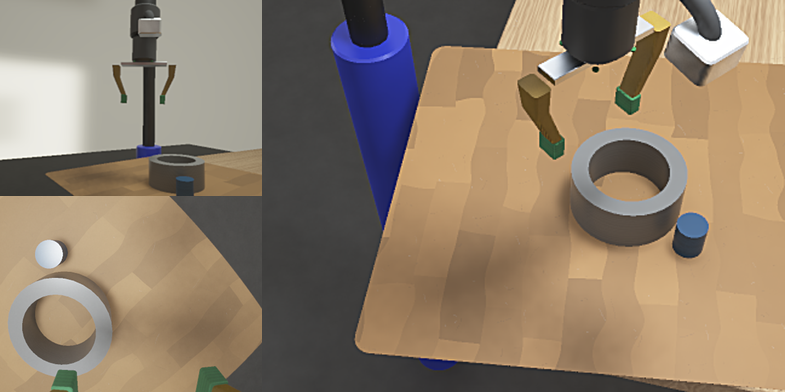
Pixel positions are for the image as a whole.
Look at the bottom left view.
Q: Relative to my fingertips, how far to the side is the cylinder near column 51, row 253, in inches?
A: left by 2.9
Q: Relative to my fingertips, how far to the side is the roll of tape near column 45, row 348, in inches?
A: left by 3.5
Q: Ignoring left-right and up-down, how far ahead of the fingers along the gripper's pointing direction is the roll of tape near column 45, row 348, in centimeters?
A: 13.1
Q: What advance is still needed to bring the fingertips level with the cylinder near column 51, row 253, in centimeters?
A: 12.3
